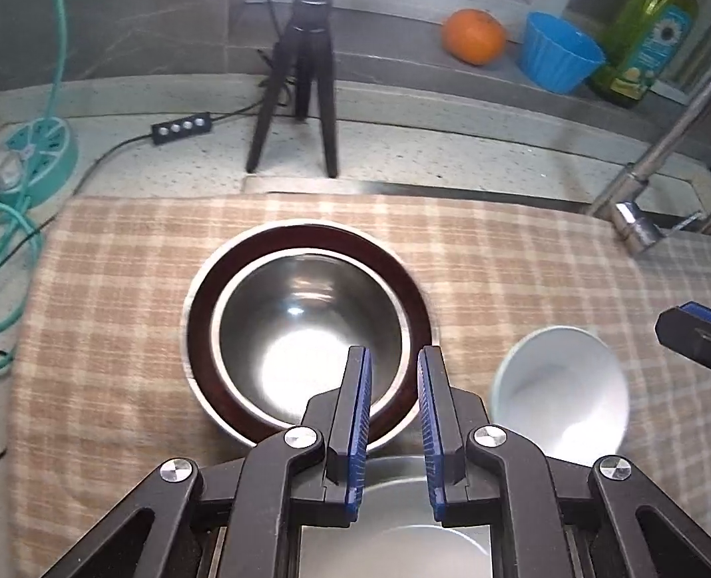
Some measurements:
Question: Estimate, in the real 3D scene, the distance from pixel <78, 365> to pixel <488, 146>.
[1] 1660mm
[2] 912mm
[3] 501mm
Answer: 3

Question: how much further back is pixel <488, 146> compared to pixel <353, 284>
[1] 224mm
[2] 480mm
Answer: 1

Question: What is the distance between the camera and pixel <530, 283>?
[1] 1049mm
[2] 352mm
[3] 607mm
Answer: 2

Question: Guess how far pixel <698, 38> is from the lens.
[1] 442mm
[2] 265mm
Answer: 1

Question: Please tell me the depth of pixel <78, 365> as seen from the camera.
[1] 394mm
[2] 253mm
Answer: 2

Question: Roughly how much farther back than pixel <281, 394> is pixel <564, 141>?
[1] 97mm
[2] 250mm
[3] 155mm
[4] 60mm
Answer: 2

